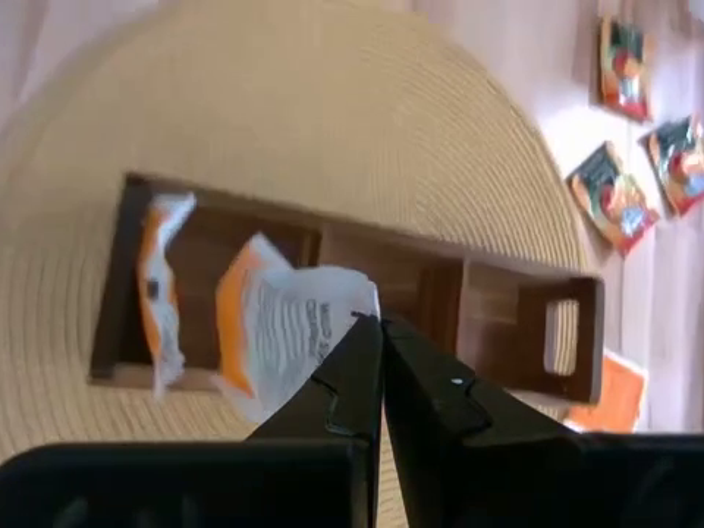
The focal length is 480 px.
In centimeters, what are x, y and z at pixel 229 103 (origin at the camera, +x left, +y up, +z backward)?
(6.3, 8.2, -24.4)

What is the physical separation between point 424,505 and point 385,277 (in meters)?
0.195

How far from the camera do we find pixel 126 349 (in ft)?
0.519

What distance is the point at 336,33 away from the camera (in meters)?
0.275

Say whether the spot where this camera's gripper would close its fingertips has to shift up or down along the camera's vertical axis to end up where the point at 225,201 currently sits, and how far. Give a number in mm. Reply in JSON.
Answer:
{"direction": "up", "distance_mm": 44}

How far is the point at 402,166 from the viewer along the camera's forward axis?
288 mm

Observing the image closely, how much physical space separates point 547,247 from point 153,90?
268 mm

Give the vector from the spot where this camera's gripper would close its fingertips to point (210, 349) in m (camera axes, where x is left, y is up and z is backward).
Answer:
(0.074, -0.022, -0.111)

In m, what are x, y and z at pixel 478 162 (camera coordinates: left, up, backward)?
(-0.083, 0.067, -0.315)

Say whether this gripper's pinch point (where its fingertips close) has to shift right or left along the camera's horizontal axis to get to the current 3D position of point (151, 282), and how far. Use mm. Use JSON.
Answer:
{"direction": "left", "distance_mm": 75}

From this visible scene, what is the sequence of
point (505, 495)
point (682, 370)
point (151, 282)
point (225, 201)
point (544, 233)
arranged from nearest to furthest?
point (505, 495) < point (151, 282) < point (225, 201) < point (544, 233) < point (682, 370)

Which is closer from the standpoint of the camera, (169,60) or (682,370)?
(169,60)

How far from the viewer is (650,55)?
0.410 m

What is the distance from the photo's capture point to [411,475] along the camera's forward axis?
0.080 metres

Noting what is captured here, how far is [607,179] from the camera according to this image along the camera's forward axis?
36.9cm

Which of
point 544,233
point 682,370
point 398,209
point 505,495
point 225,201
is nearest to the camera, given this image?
point 505,495

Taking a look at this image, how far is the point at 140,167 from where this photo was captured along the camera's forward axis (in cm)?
22.2

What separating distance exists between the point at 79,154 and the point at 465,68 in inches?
9.35

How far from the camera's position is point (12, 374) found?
0.194 m

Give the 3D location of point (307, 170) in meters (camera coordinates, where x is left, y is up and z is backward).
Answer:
(0.024, 0.051, -0.260)

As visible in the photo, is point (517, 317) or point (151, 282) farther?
point (517, 317)

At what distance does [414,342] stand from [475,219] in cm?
23.5

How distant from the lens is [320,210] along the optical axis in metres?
0.262

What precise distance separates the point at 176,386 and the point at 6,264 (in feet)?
0.307

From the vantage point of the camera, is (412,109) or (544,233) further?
(544,233)

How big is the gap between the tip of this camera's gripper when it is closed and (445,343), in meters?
0.142

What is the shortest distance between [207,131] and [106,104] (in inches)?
1.83
